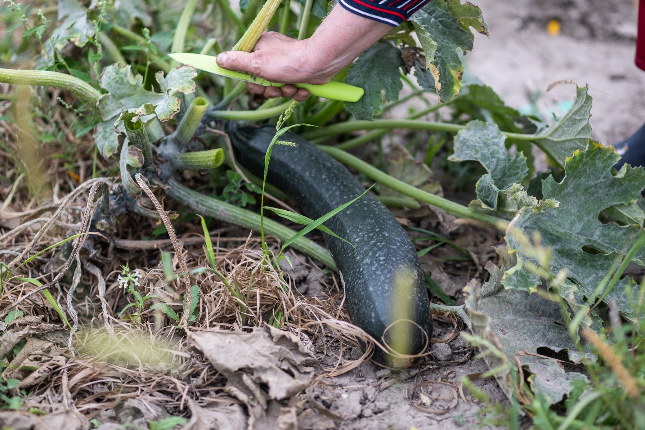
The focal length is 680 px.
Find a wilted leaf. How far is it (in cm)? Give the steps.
Location: (583, 225)
Edge pixels: (534, 290), (618, 155)
Apparent span = sqrt((618 - 534)**2 + (290 - 155)**2) = 159 px
Actual span ~ 16.4 cm
Distance = focal length * actual span / apparent span = 680 * 16.4 / 159 = 70.1 cm
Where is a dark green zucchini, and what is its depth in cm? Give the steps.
Location: (361, 224)
Edge pixels: (265, 125), (425, 348)
Apparent span = sqrt((425 - 265)**2 + (348 - 125)**2) = 274 px
Actual span ~ 27.6 cm
Distance = focal length * actual span / apparent span = 680 * 27.6 / 274 = 68.5 cm
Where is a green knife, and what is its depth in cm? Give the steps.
Location: (245, 76)
Edge pixels: (168, 54), (363, 95)
Apparent span = sqrt((363 - 168)**2 + (95 - 54)**2) = 199 px
Actual span ~ 20.5 cm
Distance = focal length * actual span / apparent span = 680 * 20.5 / 199 = 70.1 cm
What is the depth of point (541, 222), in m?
0.71
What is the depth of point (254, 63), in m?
0.67
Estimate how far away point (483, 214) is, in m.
0.73
